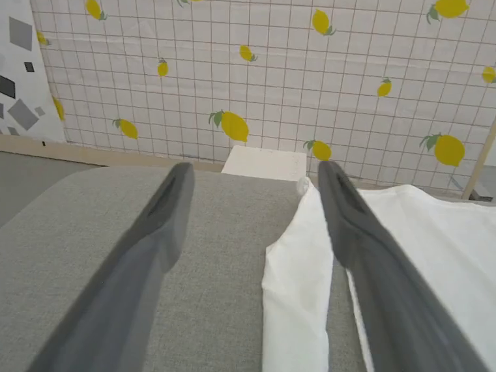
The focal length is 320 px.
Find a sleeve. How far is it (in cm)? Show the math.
Pixel: (294, 291)
Edges: (262, 288), (330, 291)
Apparent span = √((330 - 262)² + (291 - 288)²) = 68 px
Physical span ≈ 5.6 cm
Distance = focal length · physical span / apparent span = 320 · 5.6 / 68 = 26.4 cm
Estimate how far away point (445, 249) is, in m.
0.309
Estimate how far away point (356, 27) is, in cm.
76.6
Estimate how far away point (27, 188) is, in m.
1.006
